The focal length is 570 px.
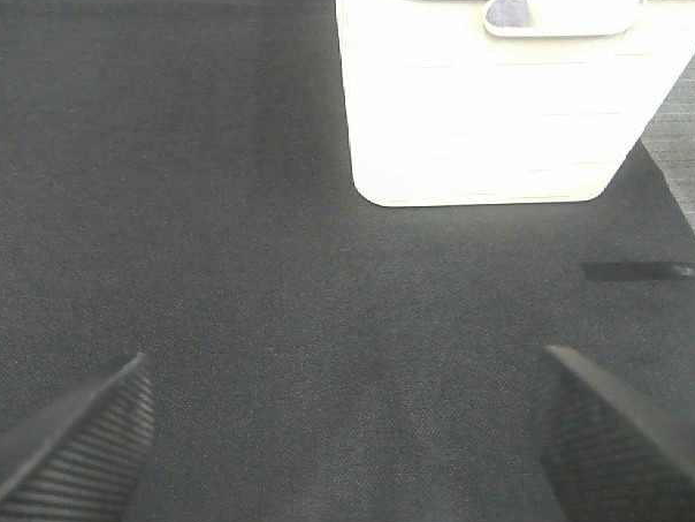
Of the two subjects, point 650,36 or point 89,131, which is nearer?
point 650,36

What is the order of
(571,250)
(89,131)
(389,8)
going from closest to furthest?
(389,8)
(571,250)
(89,131)

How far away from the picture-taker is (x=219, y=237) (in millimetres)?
447

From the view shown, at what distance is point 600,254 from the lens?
0.45 m

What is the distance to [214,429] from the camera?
0.36m

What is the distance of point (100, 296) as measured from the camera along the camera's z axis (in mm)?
411

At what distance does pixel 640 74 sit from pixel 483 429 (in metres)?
0.24

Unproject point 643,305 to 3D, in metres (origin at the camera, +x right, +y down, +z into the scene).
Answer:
(0.213, 0.032, 0.423)

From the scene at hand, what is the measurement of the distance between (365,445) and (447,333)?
0.320 ft

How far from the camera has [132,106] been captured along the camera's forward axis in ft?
1.77

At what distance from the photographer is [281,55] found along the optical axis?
1.968 feet

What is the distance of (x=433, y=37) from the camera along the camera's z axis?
0.34 meters

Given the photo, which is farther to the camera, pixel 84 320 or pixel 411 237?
pixel 411 237

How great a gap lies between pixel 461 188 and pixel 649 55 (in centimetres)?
15.3

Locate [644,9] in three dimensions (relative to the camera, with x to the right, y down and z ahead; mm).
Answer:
(169, -143, 329)

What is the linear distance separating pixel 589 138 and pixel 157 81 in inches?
15.84

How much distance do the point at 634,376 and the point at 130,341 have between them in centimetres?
33.6

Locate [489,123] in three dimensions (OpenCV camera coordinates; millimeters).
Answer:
(97, -94, 393)

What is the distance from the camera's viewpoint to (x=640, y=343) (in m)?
0.40

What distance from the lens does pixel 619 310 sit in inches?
16.53

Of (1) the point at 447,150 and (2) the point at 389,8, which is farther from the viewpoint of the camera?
(1) the point at 447,150

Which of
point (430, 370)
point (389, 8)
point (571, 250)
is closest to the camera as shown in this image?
point (389, 8)

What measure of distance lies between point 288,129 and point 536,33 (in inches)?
10.08
